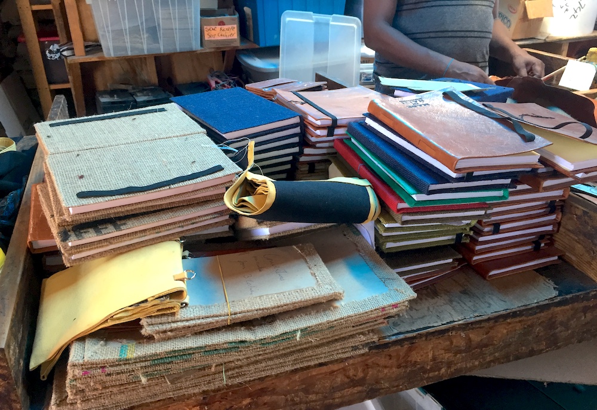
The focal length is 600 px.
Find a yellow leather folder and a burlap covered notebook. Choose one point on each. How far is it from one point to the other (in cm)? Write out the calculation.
Yellow leather folder: pixel (107, 297), depth ~ 62.0 cm
Burlap covered notebook: pixel (248, 289), depth ~ 65.0 cm
Difference in the image plane ~ 14.4 cm
Depth difference = 65.0 - 62.0 = 3.0 cm
Total distance = sqrt(difference in the image plane**2 + depth difference**2) = sqrt(14.4**2 + 3.0**2) = 14.7 cm
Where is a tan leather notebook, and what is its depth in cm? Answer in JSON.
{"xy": [456, 133], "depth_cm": 72.4}
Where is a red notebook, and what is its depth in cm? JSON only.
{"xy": [388, 191], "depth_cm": 73.0}
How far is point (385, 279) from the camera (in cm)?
69.4
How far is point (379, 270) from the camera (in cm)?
70.6
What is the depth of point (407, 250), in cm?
79.7
